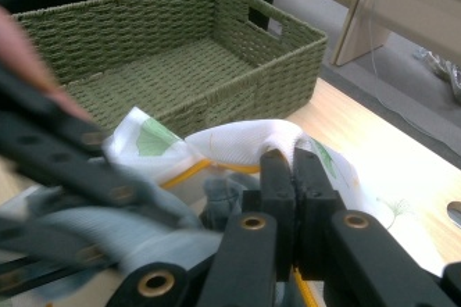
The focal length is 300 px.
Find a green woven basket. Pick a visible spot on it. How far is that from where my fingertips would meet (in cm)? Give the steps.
Where the fingertips would meet: at (282, 170), depth ≈ 11.2 cm
Green woven basket: at (174, 63), depth ≈ 53.8 cm
Ahead = object depth - fingertip depth = 53.8 - 11.2 = 42.6 cm
Right of the fingertips ≈ -16.0 cm
Down from the fingertips ≈ -16.7 cm
Total distance = √(ahead² + right² + down²) = √(42.6² + (-16.0)² + (-16.7)²) = 48.5 cm
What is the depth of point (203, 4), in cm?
55.2
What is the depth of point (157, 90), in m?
0.483
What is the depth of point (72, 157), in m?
0.096
